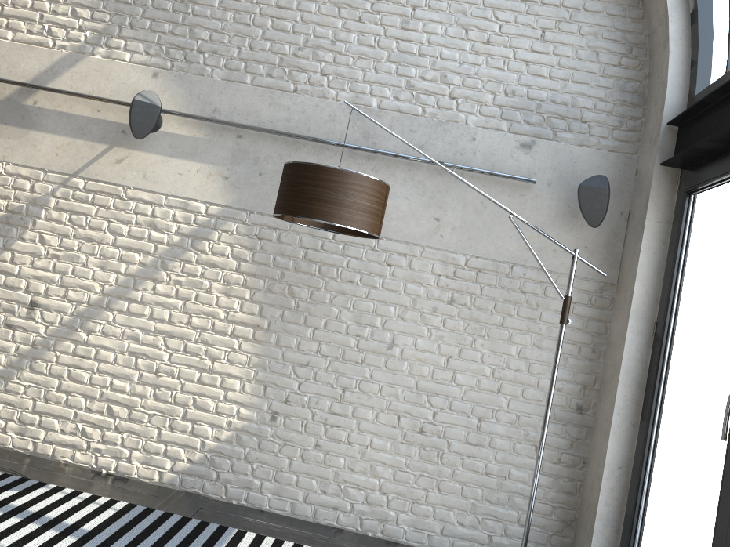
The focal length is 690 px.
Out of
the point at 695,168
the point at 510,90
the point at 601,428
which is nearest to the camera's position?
the point at 695,168

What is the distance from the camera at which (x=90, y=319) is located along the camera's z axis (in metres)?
4.35

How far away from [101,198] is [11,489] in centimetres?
172

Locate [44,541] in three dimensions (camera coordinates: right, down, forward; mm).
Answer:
(-1431, 1190, 3220)

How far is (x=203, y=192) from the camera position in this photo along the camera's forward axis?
4.32m

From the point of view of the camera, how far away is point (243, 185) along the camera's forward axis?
14.1 ft

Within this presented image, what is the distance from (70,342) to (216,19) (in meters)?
2.22

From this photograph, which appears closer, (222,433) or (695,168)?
(695,168)

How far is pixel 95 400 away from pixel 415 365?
196 cm

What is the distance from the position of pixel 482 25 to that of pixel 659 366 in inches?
88.9

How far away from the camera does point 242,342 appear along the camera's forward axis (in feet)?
14.0

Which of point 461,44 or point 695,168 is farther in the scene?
point 461,44

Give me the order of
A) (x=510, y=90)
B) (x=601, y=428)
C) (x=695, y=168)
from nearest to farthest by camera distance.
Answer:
1. (x=695, y=168)
2. (x=601, y=428)
3. (x=510, y=90)

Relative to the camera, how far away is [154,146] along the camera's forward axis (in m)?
4.36

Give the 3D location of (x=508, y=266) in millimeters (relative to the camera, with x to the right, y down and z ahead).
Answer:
(862, -46, 4169)

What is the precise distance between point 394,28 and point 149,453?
3.02m

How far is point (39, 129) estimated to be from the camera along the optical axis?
442cm

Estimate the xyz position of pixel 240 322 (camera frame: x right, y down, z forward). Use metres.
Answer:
(-0.76, 0.30, 4.28)

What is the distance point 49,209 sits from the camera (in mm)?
4398

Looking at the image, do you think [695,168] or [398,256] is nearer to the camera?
[695,168]

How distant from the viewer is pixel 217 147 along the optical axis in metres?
4.33

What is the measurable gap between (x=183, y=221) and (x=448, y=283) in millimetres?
1689

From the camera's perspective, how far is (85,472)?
425 centimetres
